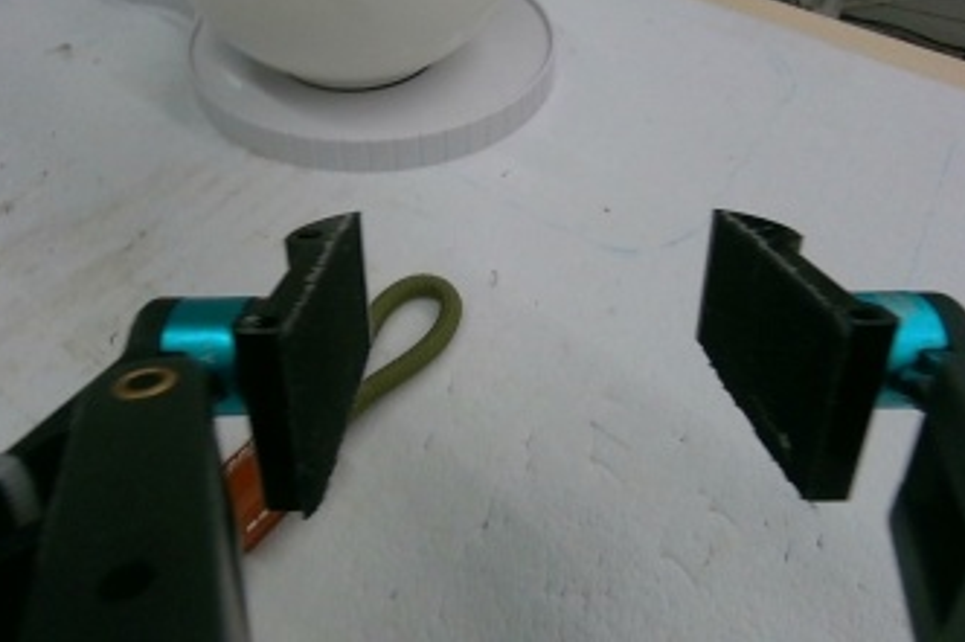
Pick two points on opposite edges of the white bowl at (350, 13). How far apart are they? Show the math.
Real span ~ 10.8 cm
Edge pixels: (202, 17), (486, 17)
Span in the image = 486 - 202 = 284 px
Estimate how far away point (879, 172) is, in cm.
26.1
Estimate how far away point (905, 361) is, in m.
0.076
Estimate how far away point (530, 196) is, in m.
0.245
